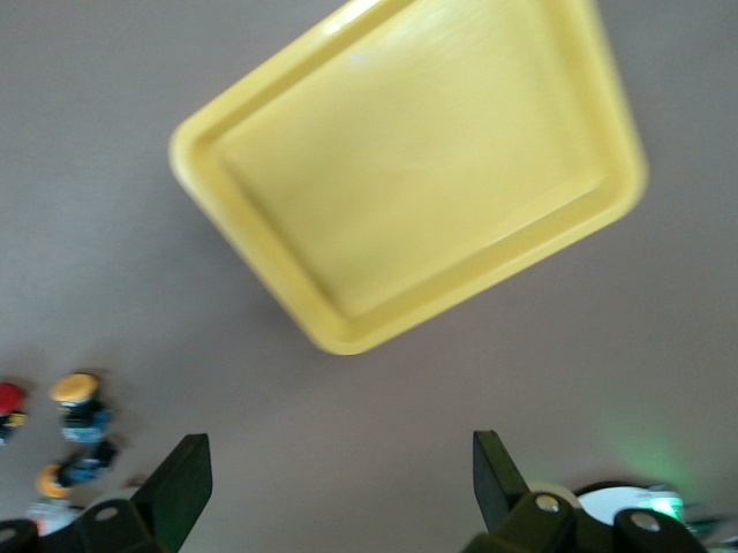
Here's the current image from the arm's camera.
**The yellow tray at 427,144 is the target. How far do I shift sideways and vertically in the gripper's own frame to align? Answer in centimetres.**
To line the gripper up with the yellow tray at 427,144 in its own frame, it should move 6.1 centimetres to the right and 14.8 centimetres up.

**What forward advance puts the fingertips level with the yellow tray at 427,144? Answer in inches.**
9.4 inches from the fingertips.

